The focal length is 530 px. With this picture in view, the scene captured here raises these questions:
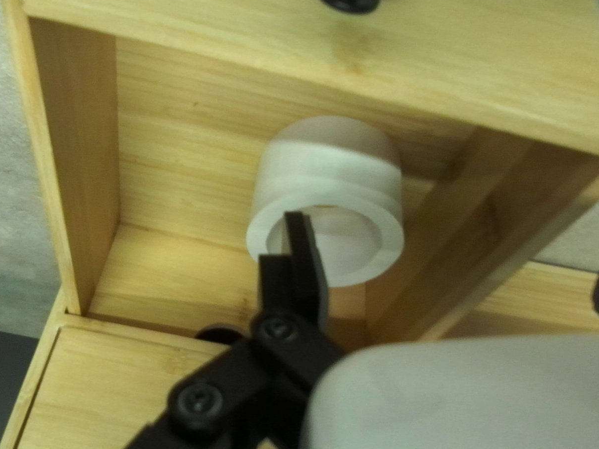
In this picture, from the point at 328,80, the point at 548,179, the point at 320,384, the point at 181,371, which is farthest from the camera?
the point at 181,371

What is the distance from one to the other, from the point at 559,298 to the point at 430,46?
20.2cm

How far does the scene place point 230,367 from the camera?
0.341ft

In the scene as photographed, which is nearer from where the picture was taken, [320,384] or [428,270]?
[320,384]

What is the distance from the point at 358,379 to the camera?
0.08 meters

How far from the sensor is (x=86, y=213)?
0.21 metres

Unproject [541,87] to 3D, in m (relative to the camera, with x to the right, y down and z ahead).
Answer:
(0.055, -0.032, 0.131)

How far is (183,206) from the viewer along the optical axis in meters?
0.27

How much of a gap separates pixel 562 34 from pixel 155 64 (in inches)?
5.30

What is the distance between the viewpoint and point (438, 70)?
0.12 metres

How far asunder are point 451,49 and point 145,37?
0.07 meters

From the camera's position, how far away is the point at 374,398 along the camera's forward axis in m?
0.08

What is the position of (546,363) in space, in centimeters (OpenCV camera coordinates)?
(3.5, 2.0, 8.3)

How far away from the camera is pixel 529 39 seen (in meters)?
0.14

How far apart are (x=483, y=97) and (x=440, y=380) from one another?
2.74 inches

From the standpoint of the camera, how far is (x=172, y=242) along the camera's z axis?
0.29 meters

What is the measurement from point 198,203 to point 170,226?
0.092ft

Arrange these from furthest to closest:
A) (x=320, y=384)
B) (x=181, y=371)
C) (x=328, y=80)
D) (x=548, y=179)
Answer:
(x=181, y=371), (x=548, y=179), (x=328, y=80), (x=320, y=384)

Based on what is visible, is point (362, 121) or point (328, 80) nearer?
point (328, 80)

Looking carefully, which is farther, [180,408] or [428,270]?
[428,270]

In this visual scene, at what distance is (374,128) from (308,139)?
2.8 cm

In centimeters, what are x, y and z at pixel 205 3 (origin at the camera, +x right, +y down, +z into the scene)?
(-2.2, -5.1, 12.1)

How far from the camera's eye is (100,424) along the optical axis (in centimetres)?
21.3
